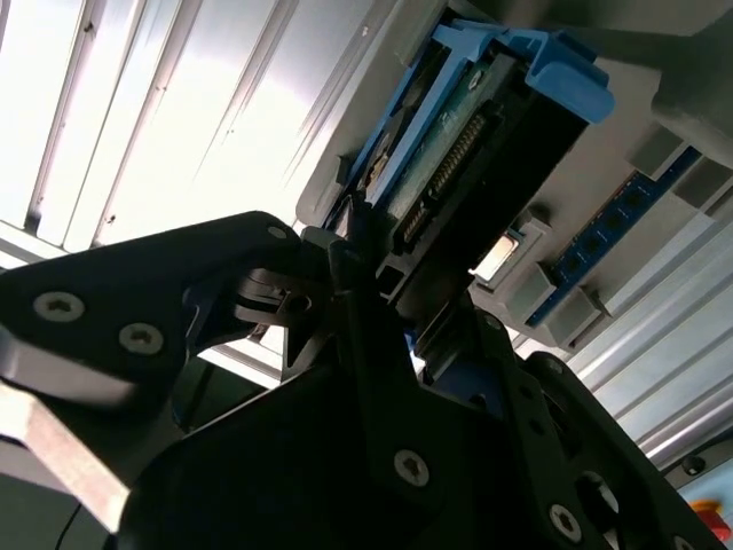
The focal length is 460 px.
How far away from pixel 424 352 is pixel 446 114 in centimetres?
6.9

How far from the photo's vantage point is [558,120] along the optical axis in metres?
0.10

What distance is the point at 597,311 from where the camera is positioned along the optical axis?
0.28 m

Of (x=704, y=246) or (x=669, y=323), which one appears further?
(x=669, y=323)

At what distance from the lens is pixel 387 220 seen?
13.2 centimetres

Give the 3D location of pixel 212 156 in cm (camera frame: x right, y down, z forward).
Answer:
(-8.7, -6.7, 26.0)

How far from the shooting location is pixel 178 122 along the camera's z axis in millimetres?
250

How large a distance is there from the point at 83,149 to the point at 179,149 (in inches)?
2.23

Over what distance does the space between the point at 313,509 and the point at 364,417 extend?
0.048ft

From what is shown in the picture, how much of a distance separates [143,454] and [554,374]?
3.69 inches

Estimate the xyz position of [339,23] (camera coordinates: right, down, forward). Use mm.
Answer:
(-12, -123, 223)

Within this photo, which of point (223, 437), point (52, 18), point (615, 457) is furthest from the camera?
point (52, 18)

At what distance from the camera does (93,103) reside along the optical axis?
246 millimetres

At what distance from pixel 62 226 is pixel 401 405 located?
0.29m

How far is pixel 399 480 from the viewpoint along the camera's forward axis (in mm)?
62

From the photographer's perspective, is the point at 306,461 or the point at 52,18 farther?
the point at 52,18

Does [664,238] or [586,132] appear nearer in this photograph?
[586,132]

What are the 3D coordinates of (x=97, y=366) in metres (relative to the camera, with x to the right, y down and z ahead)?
(-0.036, 0.013, 0.062)

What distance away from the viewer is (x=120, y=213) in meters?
0.28

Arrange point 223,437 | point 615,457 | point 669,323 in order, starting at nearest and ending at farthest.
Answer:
1. point 223,437
2. point 615,457
3. point 669,323

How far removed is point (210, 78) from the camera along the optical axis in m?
0.24

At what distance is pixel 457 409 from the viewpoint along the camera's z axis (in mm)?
85

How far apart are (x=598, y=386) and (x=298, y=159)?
0.28 meters
